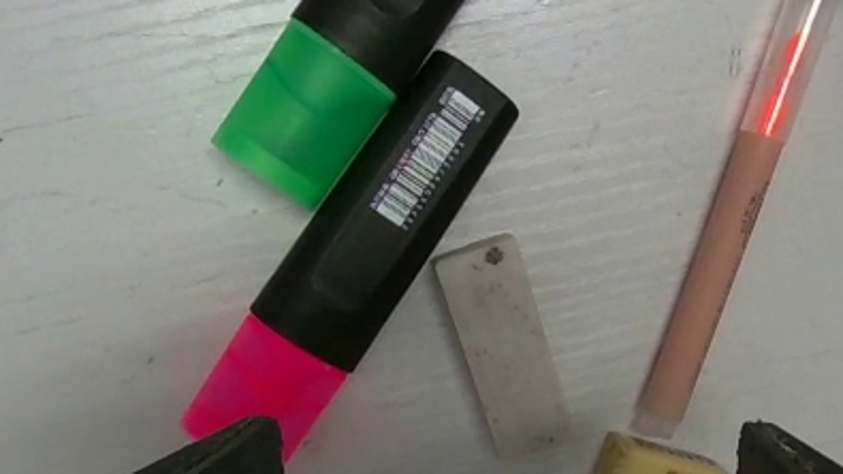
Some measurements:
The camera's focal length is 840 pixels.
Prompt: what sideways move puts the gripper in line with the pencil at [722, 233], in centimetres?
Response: 5.2 right

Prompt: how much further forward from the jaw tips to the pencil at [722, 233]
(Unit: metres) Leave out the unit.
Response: 0.074

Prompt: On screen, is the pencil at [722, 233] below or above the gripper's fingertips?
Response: above

